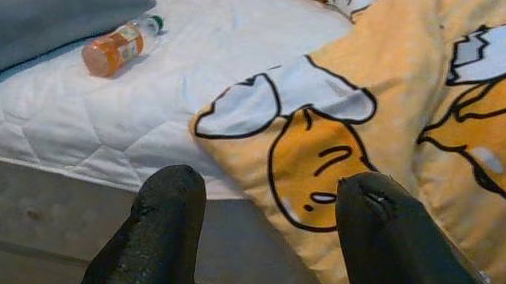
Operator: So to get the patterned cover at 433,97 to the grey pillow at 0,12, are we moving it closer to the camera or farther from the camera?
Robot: farther
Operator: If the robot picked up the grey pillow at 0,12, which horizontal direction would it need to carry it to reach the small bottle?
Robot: right
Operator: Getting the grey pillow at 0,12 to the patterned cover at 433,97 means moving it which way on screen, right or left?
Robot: right
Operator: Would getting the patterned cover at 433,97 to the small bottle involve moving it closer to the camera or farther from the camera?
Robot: farther
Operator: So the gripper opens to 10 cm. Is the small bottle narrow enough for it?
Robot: yes
